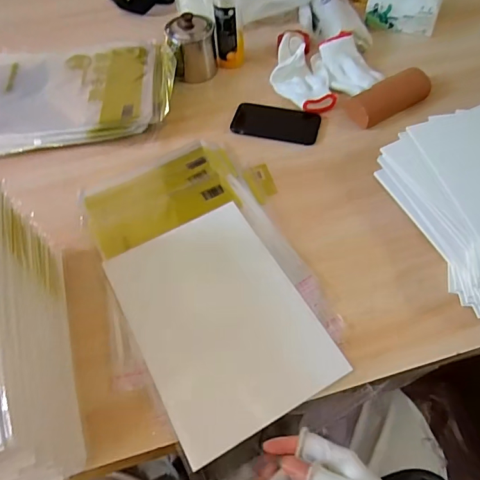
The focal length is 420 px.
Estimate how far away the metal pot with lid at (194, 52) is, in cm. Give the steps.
Opposite edges: (190, 12), (190, 83)
Physical size across the line of sight ~ 13.5 cm
Size in the image = 83 - 12 = 71 px
Depth = focal length * physical size / size in the image = 420 * 13.5 / 71 = 79.9 cm
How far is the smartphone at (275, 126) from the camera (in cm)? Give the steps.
Opposite edges: (233, 116), (319, 129)
Physical size across the line of sight ~ 15.3 cm
Size in the image = sqrt((319 - 233)**2 + (129 - 116)**2) = 87 px
Depth = focal length * physical size / size in the image = 420 * 15.3 / 87 = 73.9 cm
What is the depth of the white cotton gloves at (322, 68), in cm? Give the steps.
Opposite edges: (269, 77), (383, 77)
Physical size across the line of sight ~ 21.4 cm
Size in the image = 383 - 269 = 114 px
Depth = focal length * physical size / size in the image = 420 * 21.4 / 114 = 78.8 cm
